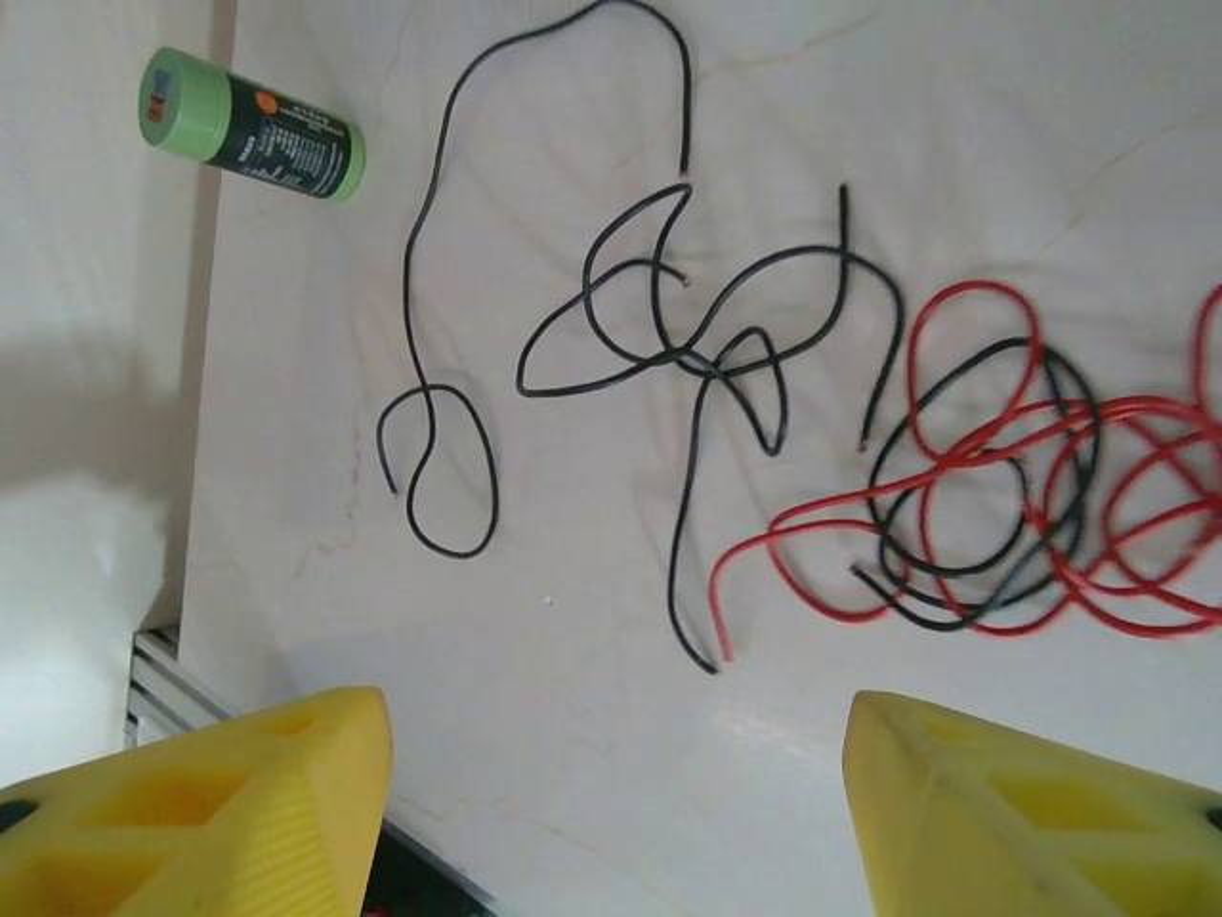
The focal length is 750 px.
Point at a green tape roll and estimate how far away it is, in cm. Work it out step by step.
Pixel: (249, 130)
Edges: (234, 172), (266, 89)
Apparent span = √((266 − 234)² + (172 − 89)²) = 89 px
Real span ≈ 4.7 cm
Distance = focal length × real span ÷ apparent span = 750 × 4.7 ÷ 89 = 39.6 cm
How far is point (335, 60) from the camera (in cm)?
46.7
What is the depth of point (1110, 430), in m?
0.232
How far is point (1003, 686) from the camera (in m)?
0.249
